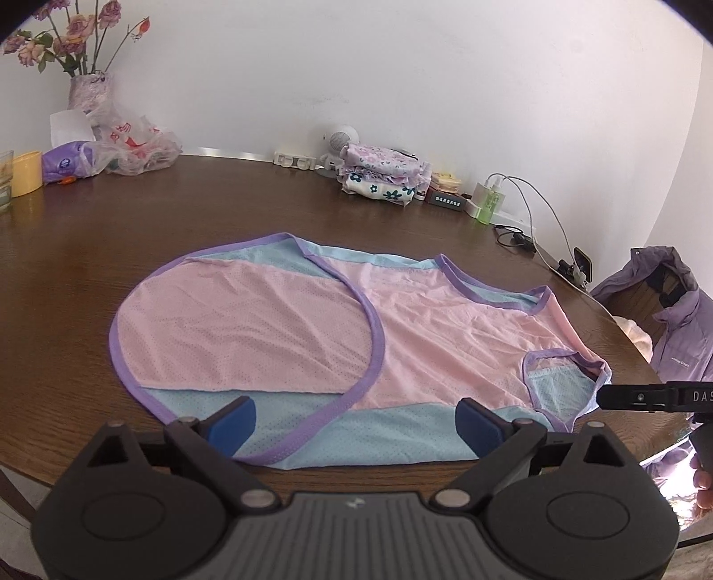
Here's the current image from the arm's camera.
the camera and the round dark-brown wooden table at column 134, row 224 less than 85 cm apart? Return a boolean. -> True
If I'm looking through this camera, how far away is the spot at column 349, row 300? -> About 33.5 cm
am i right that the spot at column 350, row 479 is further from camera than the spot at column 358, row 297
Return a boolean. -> False
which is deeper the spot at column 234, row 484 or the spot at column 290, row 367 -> The spot at column 290, row 367
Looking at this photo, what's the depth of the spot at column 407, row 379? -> About 27.0 cm
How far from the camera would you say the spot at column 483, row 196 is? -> About 75.9 cm
